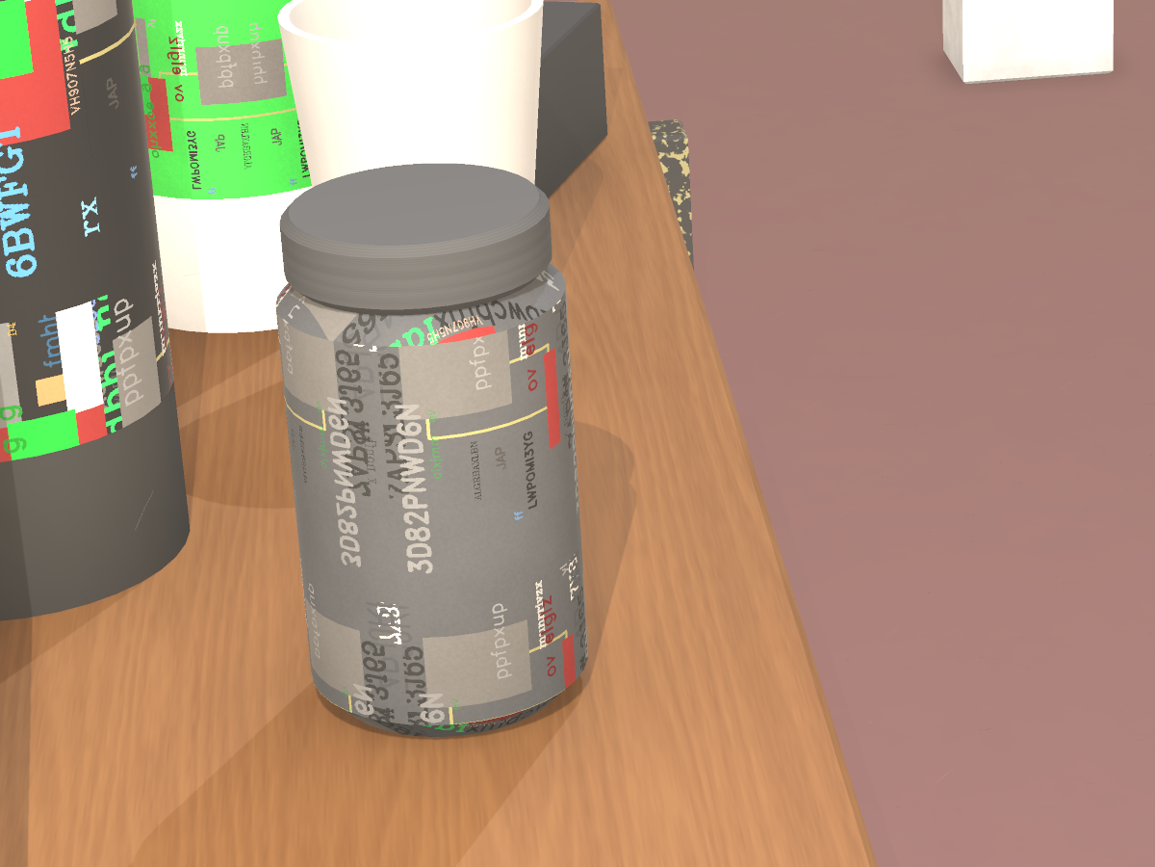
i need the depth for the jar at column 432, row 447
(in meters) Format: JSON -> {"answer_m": 0.683}
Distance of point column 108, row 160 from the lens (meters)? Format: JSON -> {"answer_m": 0.761}
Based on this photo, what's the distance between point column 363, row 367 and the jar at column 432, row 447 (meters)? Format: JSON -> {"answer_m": 0.022}
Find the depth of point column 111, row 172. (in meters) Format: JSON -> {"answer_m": 0.763}
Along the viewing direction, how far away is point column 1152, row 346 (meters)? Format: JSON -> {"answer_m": 3.080}
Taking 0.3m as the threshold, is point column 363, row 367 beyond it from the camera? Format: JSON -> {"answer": true}
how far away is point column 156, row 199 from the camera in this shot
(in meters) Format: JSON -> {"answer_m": 0.940}
